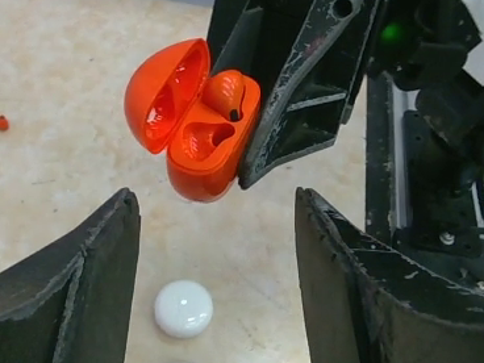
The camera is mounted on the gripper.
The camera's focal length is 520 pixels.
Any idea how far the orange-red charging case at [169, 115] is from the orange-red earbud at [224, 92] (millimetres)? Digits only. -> 20
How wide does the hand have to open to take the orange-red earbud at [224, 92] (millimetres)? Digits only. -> 13
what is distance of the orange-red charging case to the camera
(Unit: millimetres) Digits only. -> 165
